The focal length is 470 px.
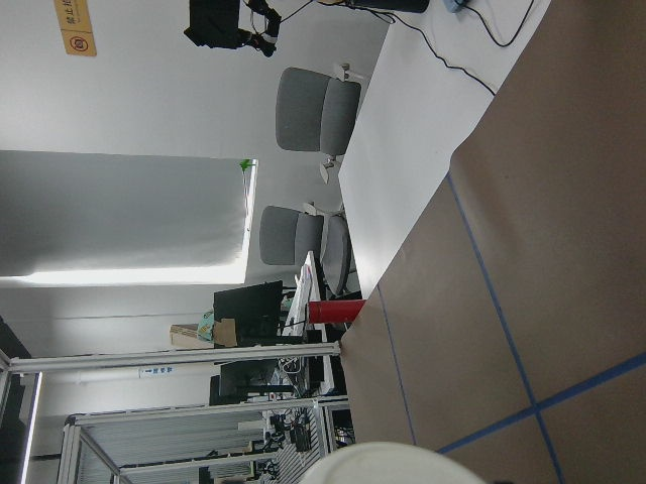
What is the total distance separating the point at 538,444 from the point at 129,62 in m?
2.749

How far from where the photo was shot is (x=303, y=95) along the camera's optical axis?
8.018ft

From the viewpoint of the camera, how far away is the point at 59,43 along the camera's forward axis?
2.471 meters

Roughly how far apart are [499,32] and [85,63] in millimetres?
2472

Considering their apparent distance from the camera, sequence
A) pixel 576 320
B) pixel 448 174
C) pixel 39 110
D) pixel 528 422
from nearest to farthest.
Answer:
pixel 576 320 → pixel 528 422 → pixel 448 174 → pixel 39 110

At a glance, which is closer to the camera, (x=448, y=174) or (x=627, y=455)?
(x=627, y=455)

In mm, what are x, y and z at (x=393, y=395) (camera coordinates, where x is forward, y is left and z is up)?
(1048, -155, -349)

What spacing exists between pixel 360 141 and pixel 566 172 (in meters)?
1.076

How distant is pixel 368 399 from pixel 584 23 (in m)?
0.962

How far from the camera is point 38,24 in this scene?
7.787 feet

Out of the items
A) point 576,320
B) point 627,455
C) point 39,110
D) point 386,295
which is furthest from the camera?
point 39,110

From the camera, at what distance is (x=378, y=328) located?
113.6cm

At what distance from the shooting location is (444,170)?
103.2 centimetres

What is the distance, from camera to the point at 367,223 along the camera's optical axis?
1.513 meters

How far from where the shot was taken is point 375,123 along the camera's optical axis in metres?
1.438

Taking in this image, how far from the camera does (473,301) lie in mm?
736

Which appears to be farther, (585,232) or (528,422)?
(528,422)

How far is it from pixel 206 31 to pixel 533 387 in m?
1.071

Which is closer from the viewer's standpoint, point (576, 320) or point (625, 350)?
point (625, 350)

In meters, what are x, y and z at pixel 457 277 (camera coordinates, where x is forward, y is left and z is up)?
(0.779, -0.223, -0.062)

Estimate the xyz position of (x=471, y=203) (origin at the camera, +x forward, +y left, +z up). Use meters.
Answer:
(0.737, -0.233, 0.059)

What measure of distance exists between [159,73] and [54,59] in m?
0.550

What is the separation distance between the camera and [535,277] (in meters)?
0.596
